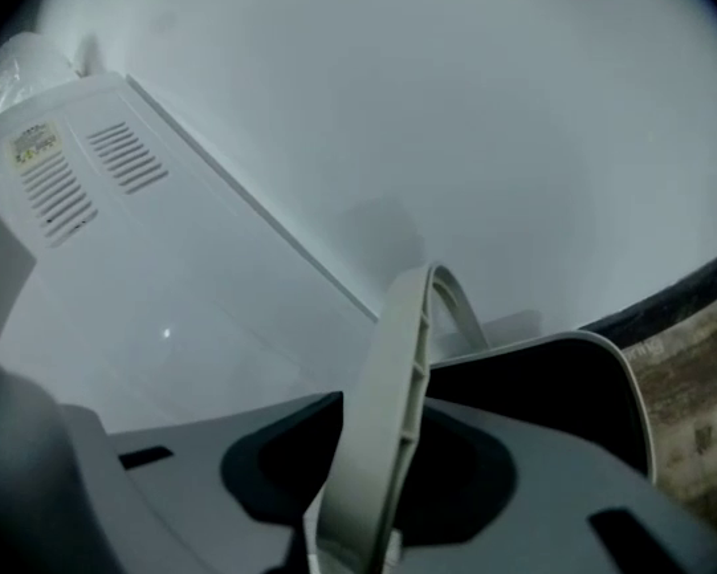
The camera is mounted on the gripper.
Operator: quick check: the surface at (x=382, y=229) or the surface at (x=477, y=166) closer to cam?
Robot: The surface at (x=477, y=166).
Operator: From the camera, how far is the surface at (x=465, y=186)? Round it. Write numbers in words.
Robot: Thirteen centimetres.
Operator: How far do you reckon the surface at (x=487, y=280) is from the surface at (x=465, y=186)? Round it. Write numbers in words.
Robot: Nine centimetres.
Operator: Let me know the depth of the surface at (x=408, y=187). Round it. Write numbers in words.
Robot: Fifteen centimetres.
